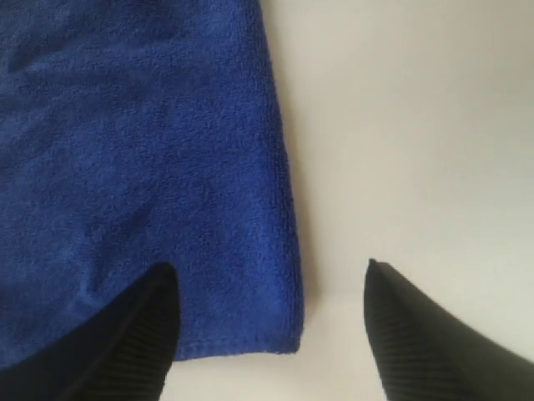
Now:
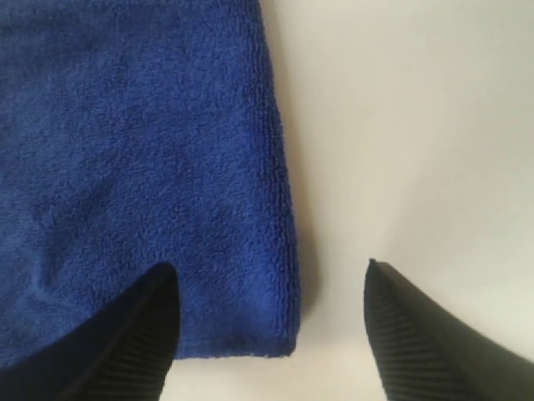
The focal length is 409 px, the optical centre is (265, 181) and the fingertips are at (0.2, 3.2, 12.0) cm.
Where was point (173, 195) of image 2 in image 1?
[200, 218]
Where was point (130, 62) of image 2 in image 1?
[168, 110]
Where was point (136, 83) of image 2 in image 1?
[173, 127]
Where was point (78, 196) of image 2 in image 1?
[123, 217]
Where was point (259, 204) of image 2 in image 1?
[271, 227]
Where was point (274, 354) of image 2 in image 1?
[283, 351]
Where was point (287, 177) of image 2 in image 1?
[293, 205]
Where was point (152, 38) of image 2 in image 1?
[186, 92]
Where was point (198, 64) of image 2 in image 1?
[224, 114]
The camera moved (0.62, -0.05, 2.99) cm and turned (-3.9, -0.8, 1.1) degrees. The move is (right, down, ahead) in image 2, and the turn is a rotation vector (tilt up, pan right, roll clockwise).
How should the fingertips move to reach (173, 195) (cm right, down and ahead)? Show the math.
Match in image 1: (200, 218)
Lens distortion: small
Corrected for the turn = (200, 218) rotated by (3.9, 0.8, -1.1) degrees = (207, 191)
Parallax in x = 207 - 173 = 34 px
Pixels from centre = 207 - 265 = -58 px
Depth = (focal length * move right - pixels from centre * move ahead) / parallax = (409 * 0.62 - (-58) * 2.99) / 34 = (253.58 - (-173.42)) / 34 = 427 / 34 = 12.6 cm
Right of the camera = (x - centre x) * depth / focal length = (173 - 265) * 12.6 / 409 = -2.8 cm
Down from the camera = (y - centre y) * depth / focal length = (195 - 181) * 12.6 / 409 = 0.4 cm
Offset = (right, down, depth) - fingertips = (-2.8, 0.4, 12.6) - (0.2, 3.2, 12.0) = (-3.0, -2.8, 0.6) cm
Between the fingers? no
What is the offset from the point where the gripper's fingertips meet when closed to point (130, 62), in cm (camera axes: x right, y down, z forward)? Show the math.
Match in image 1: (168, 110)
Lens distortion: small
Corrected for the turn = (168, 110) rotated by (3.9, 0.8, -1.1) degrees = (171, 83)
Parallax in x = 171 - 130 = 41 px
Pixels from centre = 171 - 265 = -94 px
Depth = (focal length * move right - pixels from centre * move ahead) / parallax = (409 * 0.62 - (-94) * 2.99) / 41 = (253.58 - (-281.06)) / 41 = 534.64 / 41 = 13.0 cm
Right of the camera = (x - centre x) * depth / focal length = (130 - 265) * 13.0 / 409 = -4.3 cm
Down from the camera = (y - centre y) * depth / focal length = (62 - 181) * 13.0 / 409 = -3.8 cm
Offset = (right, down, depth) - fingertips = (-4.3, -3.8, 13.0) - (0.2, 3.2, 12.0) = (-4.5, -7.0, 1.0) cm
Between the fingers? no
